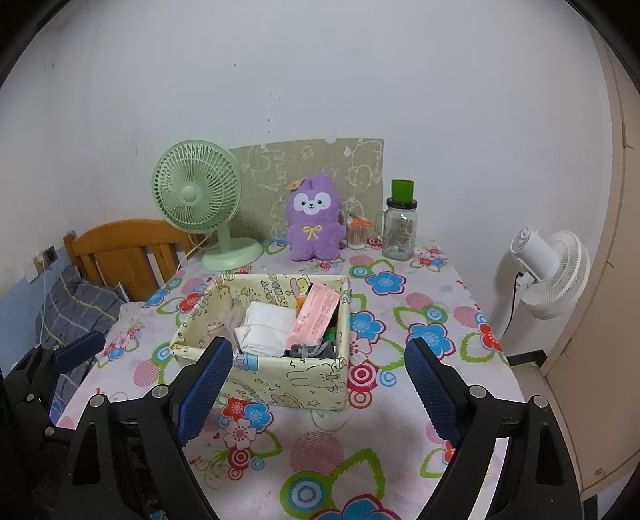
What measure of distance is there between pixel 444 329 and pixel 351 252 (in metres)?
0.32

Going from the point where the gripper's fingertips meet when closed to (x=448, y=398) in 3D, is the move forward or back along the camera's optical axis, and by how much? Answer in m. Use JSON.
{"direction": "back", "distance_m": 0.061}

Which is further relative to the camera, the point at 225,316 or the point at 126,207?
the point at 126,207

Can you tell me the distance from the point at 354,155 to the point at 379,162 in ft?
0.23

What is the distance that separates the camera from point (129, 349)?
0.35m

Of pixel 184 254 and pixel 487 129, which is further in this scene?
pixel 184 254

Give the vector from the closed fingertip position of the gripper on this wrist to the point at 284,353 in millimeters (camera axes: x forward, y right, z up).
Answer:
(141, -40, -54)

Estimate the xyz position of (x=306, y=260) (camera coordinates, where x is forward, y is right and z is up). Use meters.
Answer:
(0.598, -0.028, 0.033)

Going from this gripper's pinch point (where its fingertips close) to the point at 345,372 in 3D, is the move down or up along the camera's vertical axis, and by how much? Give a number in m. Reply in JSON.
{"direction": "down", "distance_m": 0.057}

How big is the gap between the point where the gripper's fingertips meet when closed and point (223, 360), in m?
0.05

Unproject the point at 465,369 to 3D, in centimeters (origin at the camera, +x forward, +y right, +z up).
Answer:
(28.6, 21.0, -13.5)

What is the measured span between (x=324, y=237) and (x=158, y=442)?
0.54 meters

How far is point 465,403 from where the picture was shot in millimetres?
64

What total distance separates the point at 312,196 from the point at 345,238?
14.6 cm

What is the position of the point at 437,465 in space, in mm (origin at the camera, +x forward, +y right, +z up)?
(180, 127, -204)

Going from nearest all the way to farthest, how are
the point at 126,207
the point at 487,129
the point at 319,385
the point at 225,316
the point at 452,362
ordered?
the point at 319,385
the point at 452,362
the point at 225,316
the point at 487,129
the point at 126,207

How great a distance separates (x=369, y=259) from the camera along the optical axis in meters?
0.58

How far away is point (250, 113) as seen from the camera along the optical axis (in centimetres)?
54.7

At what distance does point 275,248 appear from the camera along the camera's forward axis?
0.68m

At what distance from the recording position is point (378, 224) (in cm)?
67.9

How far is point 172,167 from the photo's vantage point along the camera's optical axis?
1.375 feet

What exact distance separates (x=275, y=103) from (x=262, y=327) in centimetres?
56.8

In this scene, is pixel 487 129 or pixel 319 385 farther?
pixel 487 129

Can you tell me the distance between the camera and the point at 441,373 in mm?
81

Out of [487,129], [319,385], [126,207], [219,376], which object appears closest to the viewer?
[219,376]

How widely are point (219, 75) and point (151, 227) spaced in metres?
0.55

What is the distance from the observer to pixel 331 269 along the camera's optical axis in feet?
1.81
